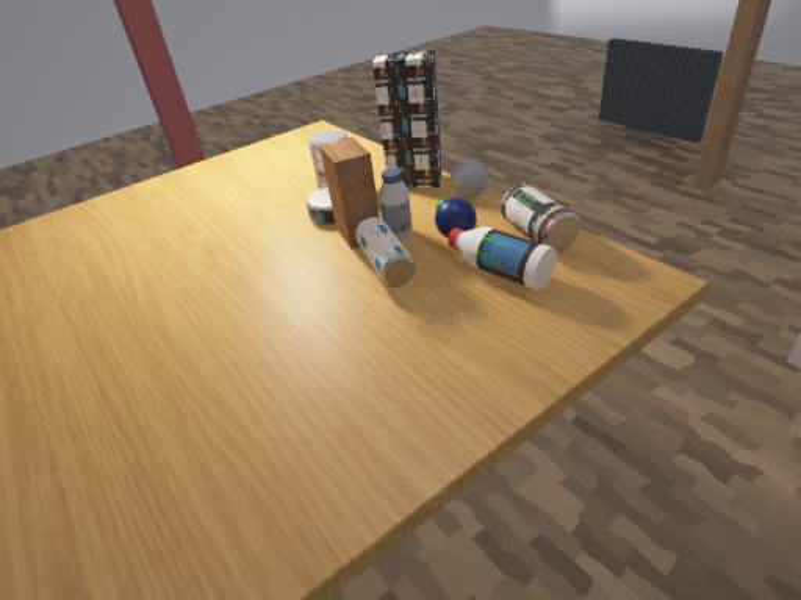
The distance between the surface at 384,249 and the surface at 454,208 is 14 centimetres.
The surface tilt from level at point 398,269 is 89°.
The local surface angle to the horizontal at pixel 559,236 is 90°.
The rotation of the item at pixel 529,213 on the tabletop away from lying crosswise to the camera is 66°.
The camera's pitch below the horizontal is 37°.
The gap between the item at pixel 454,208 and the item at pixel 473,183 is 8 centimetres.
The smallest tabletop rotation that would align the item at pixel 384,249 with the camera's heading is 16°.
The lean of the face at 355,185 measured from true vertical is 0°.
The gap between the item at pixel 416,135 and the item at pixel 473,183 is 4 centimetres.
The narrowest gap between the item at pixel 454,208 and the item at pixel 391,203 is 4 centimetres.
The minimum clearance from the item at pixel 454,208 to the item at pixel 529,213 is 4 centimetres.
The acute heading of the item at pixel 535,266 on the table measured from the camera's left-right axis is 42°.
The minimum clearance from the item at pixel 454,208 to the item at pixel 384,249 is 7 centimetres.
